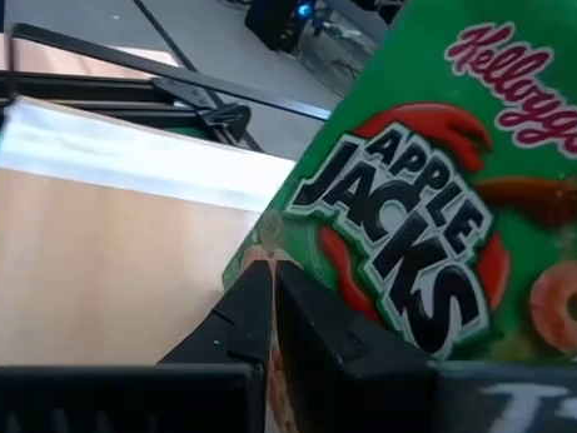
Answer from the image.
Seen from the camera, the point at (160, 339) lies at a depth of 12.4 cm.
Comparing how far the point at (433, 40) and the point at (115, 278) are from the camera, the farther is the point at (115, 278).
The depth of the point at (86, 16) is 233.4 cm.
